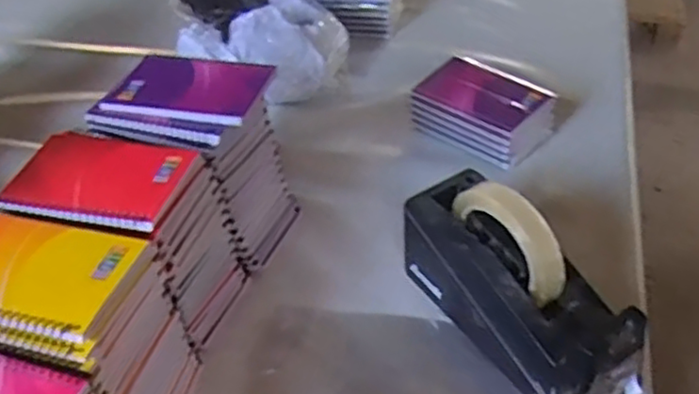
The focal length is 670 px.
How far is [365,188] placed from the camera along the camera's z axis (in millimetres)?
700

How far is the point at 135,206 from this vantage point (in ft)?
1.546

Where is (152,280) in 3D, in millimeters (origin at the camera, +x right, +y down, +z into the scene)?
(-134, 57, 455)

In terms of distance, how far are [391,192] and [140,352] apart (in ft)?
1.056

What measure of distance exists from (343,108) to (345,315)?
0.300 meters

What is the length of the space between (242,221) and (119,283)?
17.4 centimetres

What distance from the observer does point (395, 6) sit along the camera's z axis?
0.920 metres

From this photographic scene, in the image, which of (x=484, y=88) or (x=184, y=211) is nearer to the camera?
(x=184, y=211)

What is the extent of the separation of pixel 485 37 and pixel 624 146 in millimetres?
257

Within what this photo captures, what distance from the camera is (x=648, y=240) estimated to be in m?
1.584

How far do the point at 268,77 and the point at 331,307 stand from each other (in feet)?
0.678

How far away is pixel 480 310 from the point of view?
509 mm

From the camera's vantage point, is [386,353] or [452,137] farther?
[452,137]

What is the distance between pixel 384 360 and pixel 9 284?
0.281 metres

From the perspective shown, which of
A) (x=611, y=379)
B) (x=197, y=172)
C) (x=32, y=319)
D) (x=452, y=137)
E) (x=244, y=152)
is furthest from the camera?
(x=452, y=137)

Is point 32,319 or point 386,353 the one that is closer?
point 32,319

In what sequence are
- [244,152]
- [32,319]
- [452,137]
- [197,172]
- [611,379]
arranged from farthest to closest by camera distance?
1. [452,137]
2. [244,152]
3. [197,172]
4. [611,379]
5. [32,319]

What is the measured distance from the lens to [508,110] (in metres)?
0.678

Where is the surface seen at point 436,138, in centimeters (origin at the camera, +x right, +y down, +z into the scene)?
(9.6, -6.5, 73.4)

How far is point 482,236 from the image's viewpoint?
0.509 metres

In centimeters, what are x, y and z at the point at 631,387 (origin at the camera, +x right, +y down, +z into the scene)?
(20.1, 13.6, 47.5)

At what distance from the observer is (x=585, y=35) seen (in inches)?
34.78

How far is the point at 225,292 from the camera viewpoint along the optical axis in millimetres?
586
